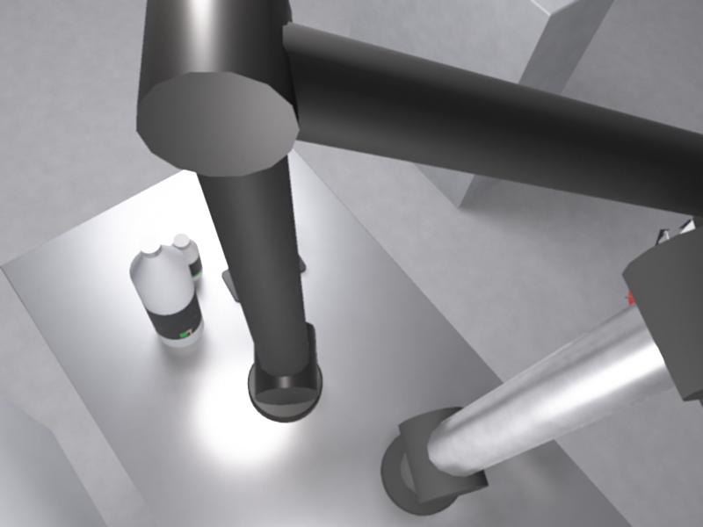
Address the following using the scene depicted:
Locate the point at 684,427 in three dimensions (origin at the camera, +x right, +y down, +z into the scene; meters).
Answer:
(1.149, 0.565, 2.095)

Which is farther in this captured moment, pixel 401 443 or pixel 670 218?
pixel 670 218

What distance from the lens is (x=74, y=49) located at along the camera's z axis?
2.597m

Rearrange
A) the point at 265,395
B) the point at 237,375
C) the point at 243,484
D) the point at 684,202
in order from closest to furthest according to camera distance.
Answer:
1. the point at 684,202
2. the point at 265,395
3. the point at 243,484
4. the point at 237,375

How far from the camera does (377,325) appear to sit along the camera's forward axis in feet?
3.887

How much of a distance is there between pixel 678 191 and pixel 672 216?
2.219 meters

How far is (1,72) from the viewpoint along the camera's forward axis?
8.198 feet

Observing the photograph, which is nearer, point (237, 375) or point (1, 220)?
point (237, 375)

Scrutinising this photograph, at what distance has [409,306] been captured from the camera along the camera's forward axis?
1.212 metres

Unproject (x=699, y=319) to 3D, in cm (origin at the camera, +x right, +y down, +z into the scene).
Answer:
(26.8, 4.3, 46.9)

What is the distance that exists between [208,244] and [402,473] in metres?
0.581

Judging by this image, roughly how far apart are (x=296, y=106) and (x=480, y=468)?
600 millimetres

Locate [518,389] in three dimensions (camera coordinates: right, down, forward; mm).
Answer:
(189, 143, 691)

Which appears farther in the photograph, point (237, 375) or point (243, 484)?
point (237, 375)

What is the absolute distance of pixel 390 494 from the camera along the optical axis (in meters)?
1.016

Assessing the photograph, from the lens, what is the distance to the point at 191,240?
3.673 feet

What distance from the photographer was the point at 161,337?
1.099 meters

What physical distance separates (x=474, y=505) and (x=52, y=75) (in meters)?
2.387

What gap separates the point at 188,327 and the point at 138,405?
164 mm

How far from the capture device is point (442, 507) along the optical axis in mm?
1007

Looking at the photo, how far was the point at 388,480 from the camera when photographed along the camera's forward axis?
1017 mm

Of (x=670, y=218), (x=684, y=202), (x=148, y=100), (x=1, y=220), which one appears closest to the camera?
(x=148, y=100)

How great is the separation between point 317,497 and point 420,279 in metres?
1.311
